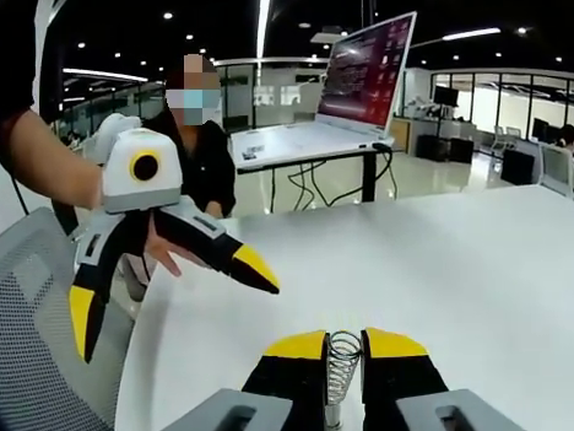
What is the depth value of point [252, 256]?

22.0 cm

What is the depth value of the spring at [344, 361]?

10.6 cm

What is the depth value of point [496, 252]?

32.3 cm

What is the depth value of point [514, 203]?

50.4 cm

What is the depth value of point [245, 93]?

530.6 cm

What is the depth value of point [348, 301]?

28.3 cm

